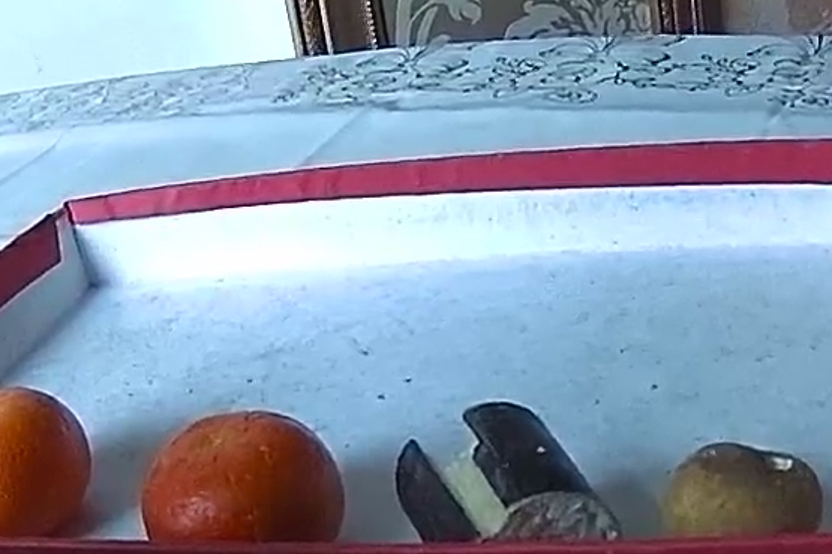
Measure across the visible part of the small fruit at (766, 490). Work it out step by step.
Physical size ~ 3.1 cm
Opposite edges: (666, 490), (822, 490)
Apparent size = 822 - 666 = 156 px
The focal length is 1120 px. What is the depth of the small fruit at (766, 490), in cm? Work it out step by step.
Depth = focal length * physical size / apparent size = 1120 * 3.1 / 156 = 22.3 cm
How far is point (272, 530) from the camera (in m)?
0.222
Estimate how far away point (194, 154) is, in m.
0.539
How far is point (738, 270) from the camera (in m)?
0.335
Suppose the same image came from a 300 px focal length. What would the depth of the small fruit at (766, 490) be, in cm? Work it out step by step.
Depth = focal length * physical size / apparent size = 300 * 3.1 / 156 = 6.0 cm
